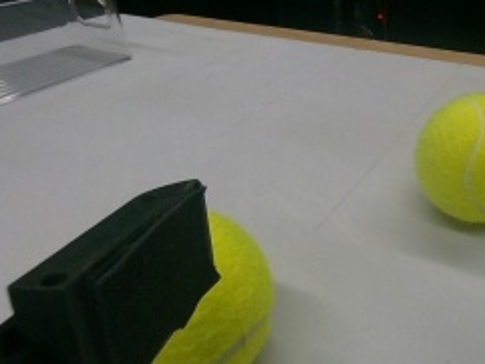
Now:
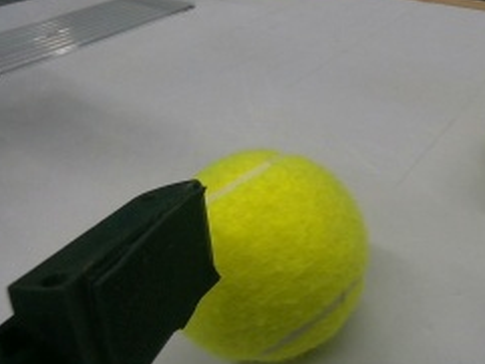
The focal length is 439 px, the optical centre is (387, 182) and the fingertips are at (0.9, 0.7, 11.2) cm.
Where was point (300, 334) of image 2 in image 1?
out of view
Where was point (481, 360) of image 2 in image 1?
out of view
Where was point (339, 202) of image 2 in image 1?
[239, 251]
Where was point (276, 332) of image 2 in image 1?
out of view
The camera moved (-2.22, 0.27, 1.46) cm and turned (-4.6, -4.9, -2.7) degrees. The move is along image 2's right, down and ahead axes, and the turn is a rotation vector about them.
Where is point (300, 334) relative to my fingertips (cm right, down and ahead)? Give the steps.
In image 1: out of view, so can't triangulate
Depth ≈ 12.4 cm
Right of the camera = (x - centre x) × depth / focal length = (300 - 387) × 12.4 / 439 = -2.5 cm
Down from the camera = (y - centre y) × depth / focal length = (334 - 182) × 12.4 / 439 = 4.3 cm
Offset = (right, down, depth) - fingertips = (-2.5, 4.3, 12.4) - (0.9, 0.7, 11.2) = (-3.4, 3.6, 1.2) cm
Would closing now pinch that exact spot? no
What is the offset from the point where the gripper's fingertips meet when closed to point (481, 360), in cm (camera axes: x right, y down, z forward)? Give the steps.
In image 1: out of view, so can't triangulate
Depth ≈ 14.8 cm
Right of the camera = (x - centre x) × depth / focal length = (481 - 387) × 14.8 / 439 = 3.2 cm
Down from the camera = (y - centre y) × depth / focal length = (360 - 182) × 14.8 / 439 = 6.0 cm
Offset = (right, down, depth) - fingertips = (3.2, 6.0, 14.8) - (0.9, 0.7, 11.2) = (2.3, 5.3, 3.6) cm
Would closing now pinch that exact spot? no
